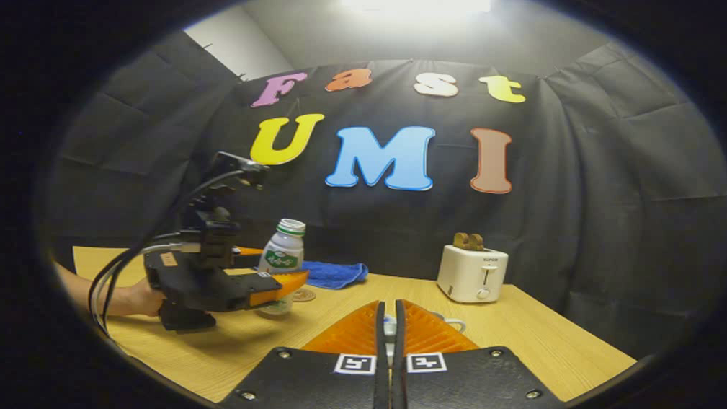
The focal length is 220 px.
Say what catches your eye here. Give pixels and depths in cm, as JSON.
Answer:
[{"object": "lid", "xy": [387, 328], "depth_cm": 9.6}]

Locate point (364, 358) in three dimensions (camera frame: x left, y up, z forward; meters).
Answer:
(0.001, -0.065, 0.063)

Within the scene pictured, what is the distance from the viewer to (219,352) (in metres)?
0.155

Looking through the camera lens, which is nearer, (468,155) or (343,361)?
(343,361)

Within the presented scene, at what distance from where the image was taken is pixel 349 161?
0.751 meters

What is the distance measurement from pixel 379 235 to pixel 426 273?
0.211 meters

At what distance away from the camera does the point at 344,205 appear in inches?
28.80

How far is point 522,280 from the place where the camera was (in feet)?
1.916

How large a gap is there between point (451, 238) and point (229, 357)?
682mm

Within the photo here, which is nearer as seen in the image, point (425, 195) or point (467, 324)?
point (467, 324)

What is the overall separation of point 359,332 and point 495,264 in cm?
46.2

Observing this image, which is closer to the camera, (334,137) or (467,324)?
(467,324)

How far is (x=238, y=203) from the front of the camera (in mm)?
779

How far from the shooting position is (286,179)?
0.790 metres

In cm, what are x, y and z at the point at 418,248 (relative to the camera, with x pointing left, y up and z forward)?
(-17.4, -15.6, 66.9)

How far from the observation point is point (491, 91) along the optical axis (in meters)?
0.704

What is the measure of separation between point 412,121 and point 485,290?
2.190 ft

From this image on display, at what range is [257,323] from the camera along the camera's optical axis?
10.59 inches
